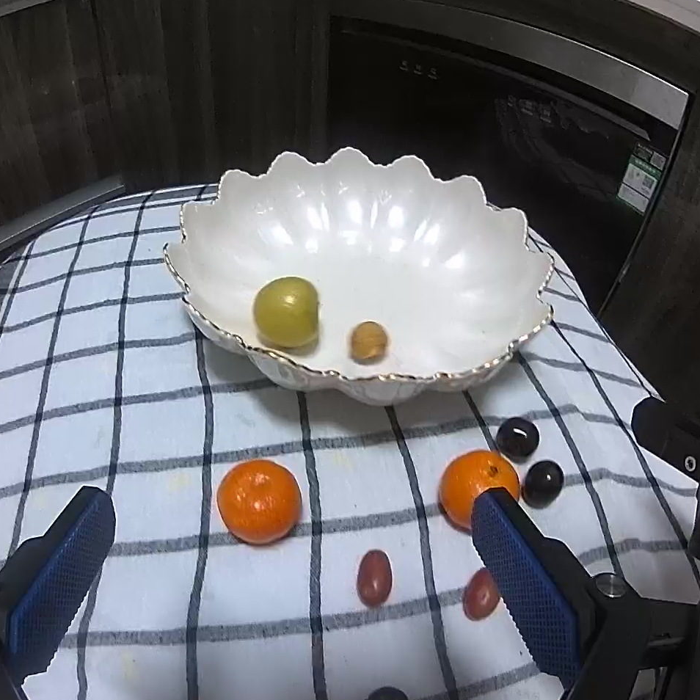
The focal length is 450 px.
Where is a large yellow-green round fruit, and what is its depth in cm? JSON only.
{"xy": [287, 301], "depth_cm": 29.1}
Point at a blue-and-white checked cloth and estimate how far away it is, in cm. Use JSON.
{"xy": [210, 682], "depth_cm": 17.9}
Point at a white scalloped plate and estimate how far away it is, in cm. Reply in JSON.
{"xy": [401, 248], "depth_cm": 39.7}
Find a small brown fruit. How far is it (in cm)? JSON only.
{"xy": [369, 337], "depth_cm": 29.3}
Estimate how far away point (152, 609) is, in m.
0.204
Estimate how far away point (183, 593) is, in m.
0.212
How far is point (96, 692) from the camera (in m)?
0.169
